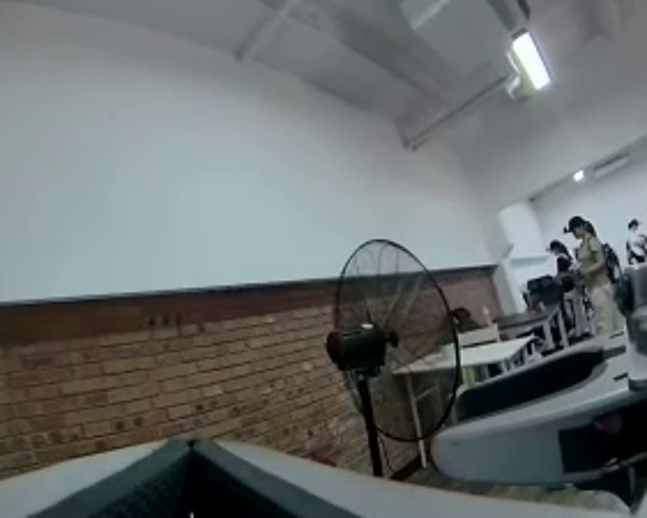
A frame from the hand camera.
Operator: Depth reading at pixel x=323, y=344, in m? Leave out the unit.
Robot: 2.09
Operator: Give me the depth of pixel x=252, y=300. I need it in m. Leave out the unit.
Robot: 1.81
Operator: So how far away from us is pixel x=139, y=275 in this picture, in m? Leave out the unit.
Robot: 1.23
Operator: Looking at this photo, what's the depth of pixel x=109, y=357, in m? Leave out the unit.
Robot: 1.15
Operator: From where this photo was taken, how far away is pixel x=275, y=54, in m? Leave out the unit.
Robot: 2.54
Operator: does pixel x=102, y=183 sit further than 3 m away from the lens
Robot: No
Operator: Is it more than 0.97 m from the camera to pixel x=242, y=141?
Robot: Yes
